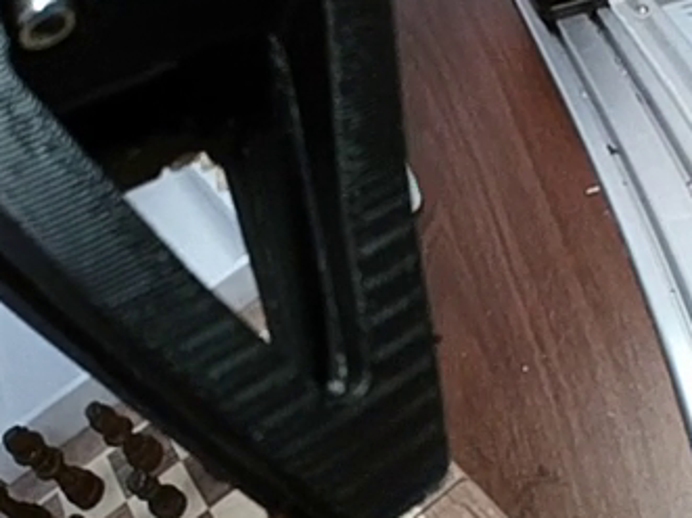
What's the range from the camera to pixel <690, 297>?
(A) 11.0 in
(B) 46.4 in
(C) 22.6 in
A

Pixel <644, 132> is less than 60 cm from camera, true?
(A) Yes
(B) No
A

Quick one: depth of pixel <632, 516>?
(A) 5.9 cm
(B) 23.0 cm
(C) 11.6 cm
B

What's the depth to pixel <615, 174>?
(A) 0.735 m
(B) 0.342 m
B

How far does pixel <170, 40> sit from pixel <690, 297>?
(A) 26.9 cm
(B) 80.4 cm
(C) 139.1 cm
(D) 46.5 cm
A

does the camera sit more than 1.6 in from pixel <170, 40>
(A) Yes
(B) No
A

